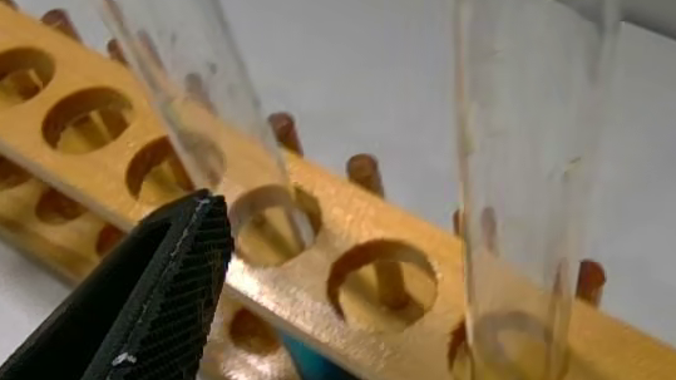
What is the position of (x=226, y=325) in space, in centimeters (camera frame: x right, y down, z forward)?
(-3.3, 4.1, 25.4)

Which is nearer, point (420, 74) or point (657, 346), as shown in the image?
point (657, 346)

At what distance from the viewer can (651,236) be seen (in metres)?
0.27

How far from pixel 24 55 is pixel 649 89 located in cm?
21.8

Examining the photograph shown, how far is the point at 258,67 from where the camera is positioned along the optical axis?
1.161ft

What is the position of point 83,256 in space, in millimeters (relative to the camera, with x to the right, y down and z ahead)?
(-81, 22, 281)

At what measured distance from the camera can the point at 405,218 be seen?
17.6 centimetres

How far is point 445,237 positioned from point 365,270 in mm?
20

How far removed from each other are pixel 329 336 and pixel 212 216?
0.05 m

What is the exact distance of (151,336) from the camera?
0.323 ft

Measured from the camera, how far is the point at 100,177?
20.0 centimetres

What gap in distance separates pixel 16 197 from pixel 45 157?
0.345 feet

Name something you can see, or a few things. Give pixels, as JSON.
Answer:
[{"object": "yellow tube", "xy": [521, 94]}]

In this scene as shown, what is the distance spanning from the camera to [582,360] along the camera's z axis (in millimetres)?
148

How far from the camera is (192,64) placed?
0.461 feet

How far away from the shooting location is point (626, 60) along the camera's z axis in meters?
0.32
